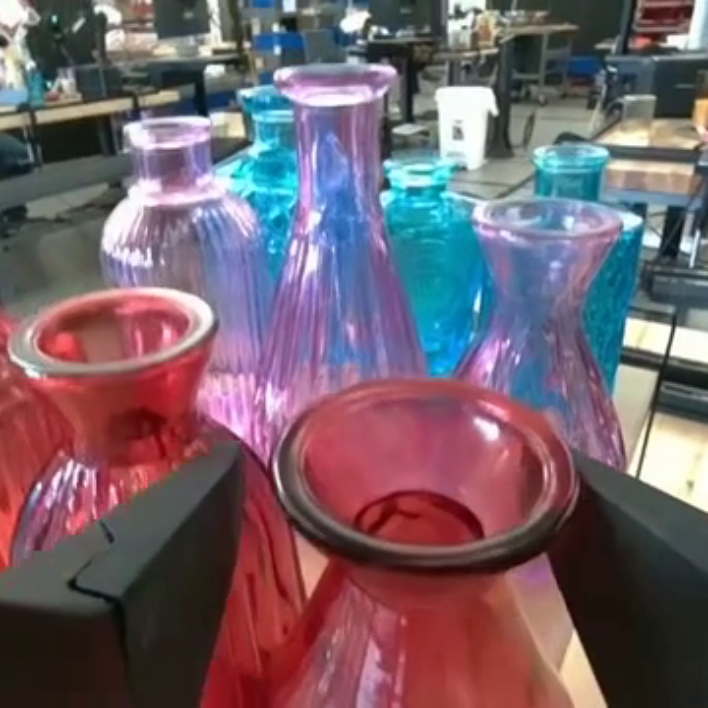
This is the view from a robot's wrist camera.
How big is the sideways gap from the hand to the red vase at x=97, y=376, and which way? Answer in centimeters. left by 4.8 cm
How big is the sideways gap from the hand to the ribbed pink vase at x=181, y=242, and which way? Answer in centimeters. left by 6.4 cm
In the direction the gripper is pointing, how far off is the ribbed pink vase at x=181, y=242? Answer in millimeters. approximately 120 mm
